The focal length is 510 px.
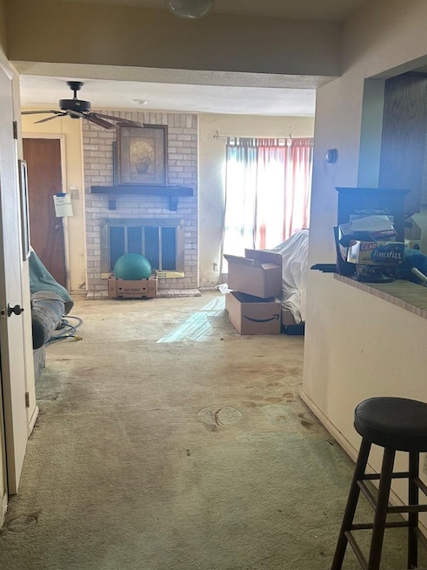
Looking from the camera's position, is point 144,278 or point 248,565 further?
point 144,278

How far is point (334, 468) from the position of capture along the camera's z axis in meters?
2.61

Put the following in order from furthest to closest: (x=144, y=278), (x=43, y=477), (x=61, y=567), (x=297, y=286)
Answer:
(x=144, y=278) → (x=297, y=286) → (x=43, y=477) → (x=61, y=567)

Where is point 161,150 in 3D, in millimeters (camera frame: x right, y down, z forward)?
(-685, -1766, 6707)

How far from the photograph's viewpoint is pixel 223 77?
9.23ft

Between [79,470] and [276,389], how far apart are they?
1.54m

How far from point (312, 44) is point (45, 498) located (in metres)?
2.67

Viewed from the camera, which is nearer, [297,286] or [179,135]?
[297,286]

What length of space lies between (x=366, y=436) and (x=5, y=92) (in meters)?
2.07

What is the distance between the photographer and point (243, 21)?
8.71ft

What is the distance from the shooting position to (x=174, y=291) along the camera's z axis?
22.6 feet

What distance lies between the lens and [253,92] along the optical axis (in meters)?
5.09

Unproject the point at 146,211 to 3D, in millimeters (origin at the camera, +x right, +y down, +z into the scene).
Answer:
(-893, -991, 6829)

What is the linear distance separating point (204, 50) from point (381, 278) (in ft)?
4.89

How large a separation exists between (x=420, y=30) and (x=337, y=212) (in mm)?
877

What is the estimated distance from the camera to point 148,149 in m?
6.67

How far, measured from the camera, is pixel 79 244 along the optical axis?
680 centimetres

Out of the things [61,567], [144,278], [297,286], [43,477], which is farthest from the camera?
[144,278]

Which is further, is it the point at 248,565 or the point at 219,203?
the point at 219,203

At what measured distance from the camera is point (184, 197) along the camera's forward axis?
22.5 feet

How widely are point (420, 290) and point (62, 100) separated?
142 inches

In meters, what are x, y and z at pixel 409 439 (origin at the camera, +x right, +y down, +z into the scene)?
(0.60, 0.47, 1.55)

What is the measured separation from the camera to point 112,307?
20.2 feet
